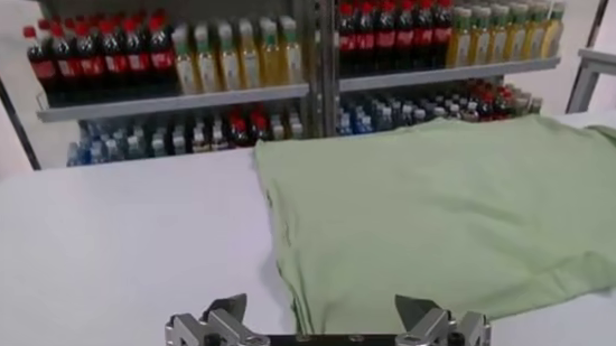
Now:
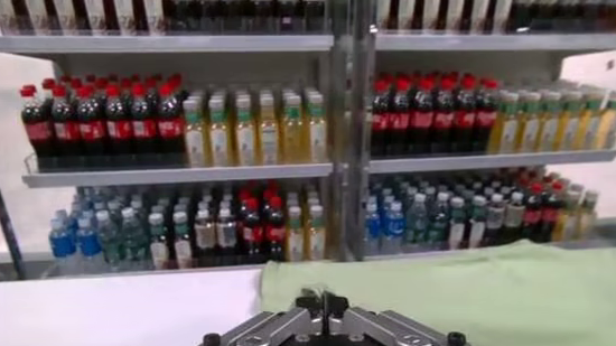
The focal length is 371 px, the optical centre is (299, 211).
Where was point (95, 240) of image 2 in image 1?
hidden
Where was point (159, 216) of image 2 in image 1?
[160, 142]
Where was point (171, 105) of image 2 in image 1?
[161, 38]
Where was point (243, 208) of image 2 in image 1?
[233, 131]
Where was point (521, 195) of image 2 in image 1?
[475, 104]
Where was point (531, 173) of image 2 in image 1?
[487, 85]
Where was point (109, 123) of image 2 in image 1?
[107, 58]
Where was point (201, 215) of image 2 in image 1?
[196, 138]
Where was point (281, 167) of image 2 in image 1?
[264, 90]
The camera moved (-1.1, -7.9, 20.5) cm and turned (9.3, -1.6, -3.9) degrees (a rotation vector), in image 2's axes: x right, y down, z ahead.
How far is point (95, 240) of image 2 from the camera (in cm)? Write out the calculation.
Same point in image 1: hidden, so can't triangulate
Estimated depth ≈ 113.0 cm
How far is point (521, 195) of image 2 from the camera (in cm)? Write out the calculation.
Same point in image 1: (475, 104)
Lens distortion: small
With the camera's turn undone = (475, 104) rotated by (-9.3, 1.6, 3.9) degrees = (487, 178)
Shift in x = 487 - 521 = -34 px
Pixels from centre = 487 - 299 = 188 px
Depth = (focal length * move right - pixels from centre * move ahead) / shift = (371 * (-1.1) - 188 * 20.5) / (-34) = (-408.1 - 3854) / (-34) = -4262.1 / (-34) = 125.4 cm
